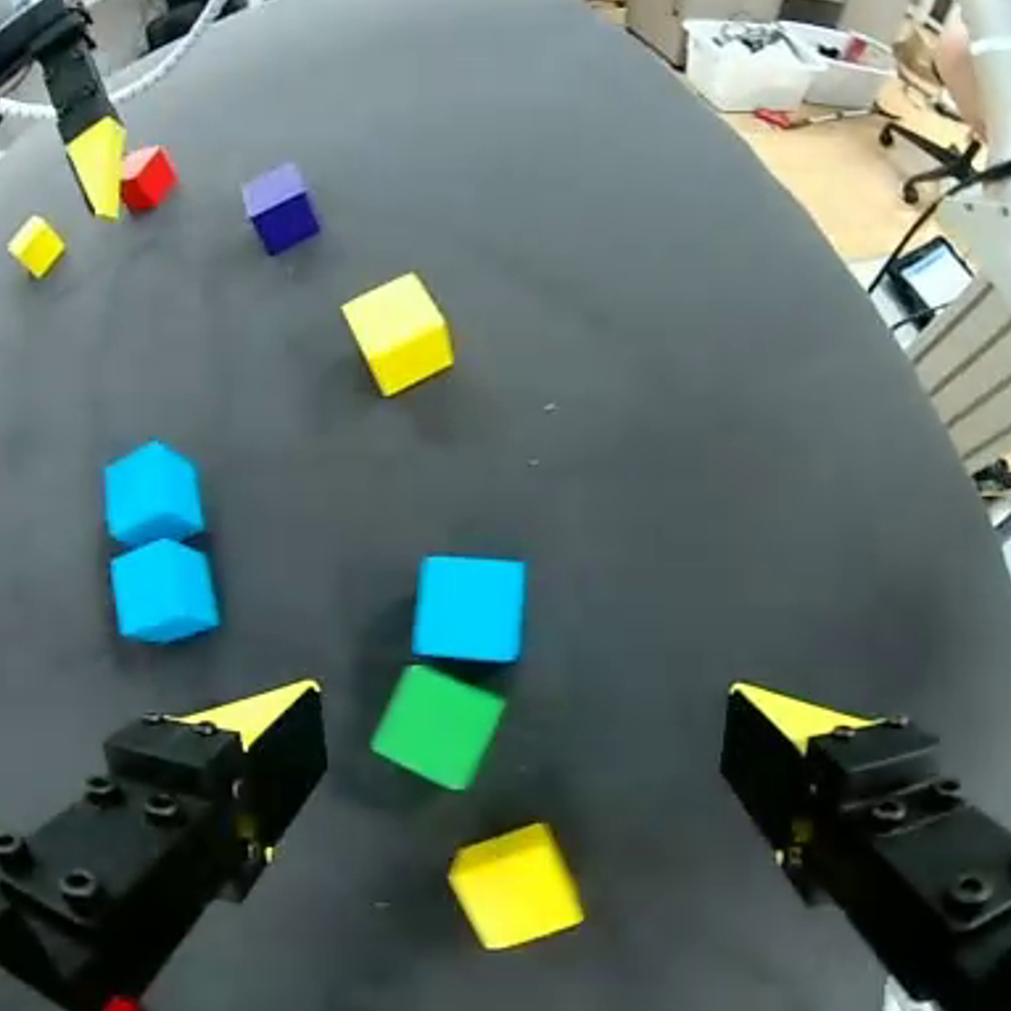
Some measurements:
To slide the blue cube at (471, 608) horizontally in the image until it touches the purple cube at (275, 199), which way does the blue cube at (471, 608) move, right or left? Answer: left
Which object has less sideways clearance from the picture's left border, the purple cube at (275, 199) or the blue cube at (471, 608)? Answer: the purple cube
